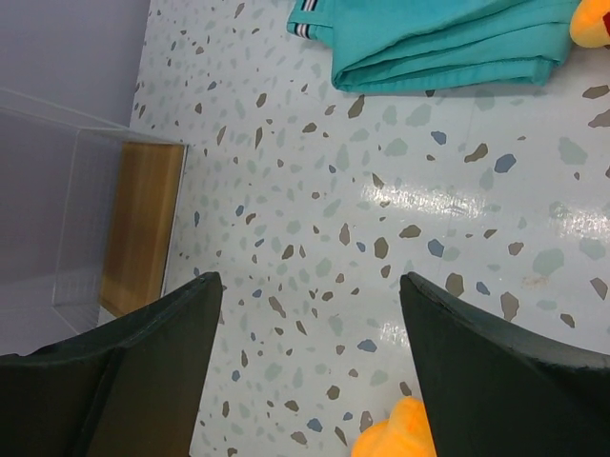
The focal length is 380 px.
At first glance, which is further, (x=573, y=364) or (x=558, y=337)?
(x=558, y=337)

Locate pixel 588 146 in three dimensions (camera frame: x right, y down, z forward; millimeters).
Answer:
(182, -58, 244)

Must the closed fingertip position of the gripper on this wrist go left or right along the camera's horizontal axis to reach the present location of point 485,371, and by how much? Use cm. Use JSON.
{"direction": "right", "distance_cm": 3.7}

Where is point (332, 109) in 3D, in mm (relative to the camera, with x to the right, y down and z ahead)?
(20, -126, 380)

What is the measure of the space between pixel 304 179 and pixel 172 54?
36.6 cm

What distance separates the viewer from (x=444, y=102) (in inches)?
12.11

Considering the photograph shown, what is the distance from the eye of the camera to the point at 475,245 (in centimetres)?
28.5

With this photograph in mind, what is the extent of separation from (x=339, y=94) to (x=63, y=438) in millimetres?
366

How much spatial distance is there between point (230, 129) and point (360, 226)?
23.7 cm

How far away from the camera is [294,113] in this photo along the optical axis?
413mm

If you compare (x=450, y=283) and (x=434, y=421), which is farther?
(x=450, y=283)

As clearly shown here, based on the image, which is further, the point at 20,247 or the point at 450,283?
the point at 20,247

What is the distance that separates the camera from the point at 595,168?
0.792 ft

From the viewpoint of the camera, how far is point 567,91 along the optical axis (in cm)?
25.4

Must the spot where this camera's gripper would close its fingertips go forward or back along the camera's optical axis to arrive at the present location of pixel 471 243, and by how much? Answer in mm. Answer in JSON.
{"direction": "forward", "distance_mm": 137}

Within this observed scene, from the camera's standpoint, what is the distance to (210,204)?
496mm

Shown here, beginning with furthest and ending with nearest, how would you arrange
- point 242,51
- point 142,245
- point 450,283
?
point 142,245, point 242,51, point 450,283

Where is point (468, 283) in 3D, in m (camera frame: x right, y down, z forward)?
(0.119, 0.038, 0.286)

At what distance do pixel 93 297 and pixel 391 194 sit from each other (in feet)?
1.931

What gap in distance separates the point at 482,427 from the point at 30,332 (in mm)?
765

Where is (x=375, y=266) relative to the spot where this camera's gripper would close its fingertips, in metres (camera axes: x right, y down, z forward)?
(0.057, 0.011, 0.188)

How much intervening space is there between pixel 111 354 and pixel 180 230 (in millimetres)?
488

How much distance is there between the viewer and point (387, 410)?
1.048 feet

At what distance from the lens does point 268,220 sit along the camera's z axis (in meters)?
0.426

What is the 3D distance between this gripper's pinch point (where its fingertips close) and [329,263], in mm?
221

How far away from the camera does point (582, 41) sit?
0.224 meters

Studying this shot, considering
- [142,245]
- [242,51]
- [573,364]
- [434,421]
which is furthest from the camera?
[142,245]
